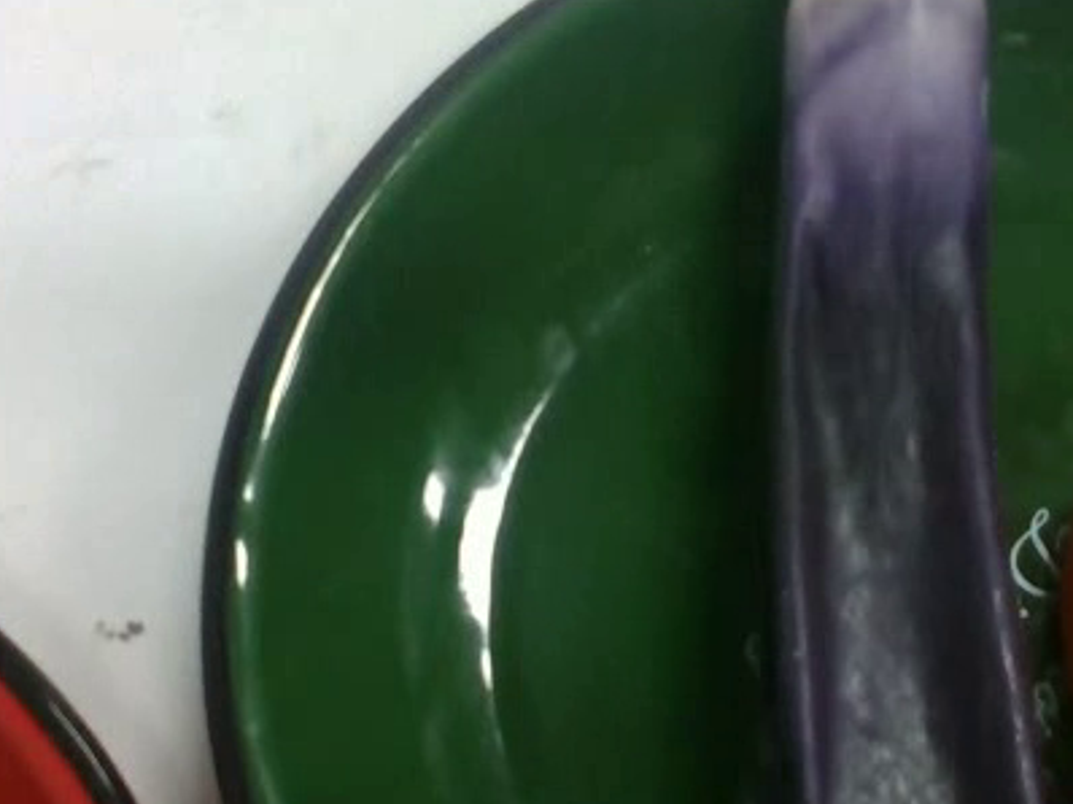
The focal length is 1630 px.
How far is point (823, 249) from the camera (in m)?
0.201
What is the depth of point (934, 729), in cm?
17.8
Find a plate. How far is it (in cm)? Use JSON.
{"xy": [486, 584], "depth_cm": 24.4}
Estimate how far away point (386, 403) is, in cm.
24.0
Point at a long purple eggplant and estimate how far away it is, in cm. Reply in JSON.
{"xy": [901, 665], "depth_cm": 18.1}
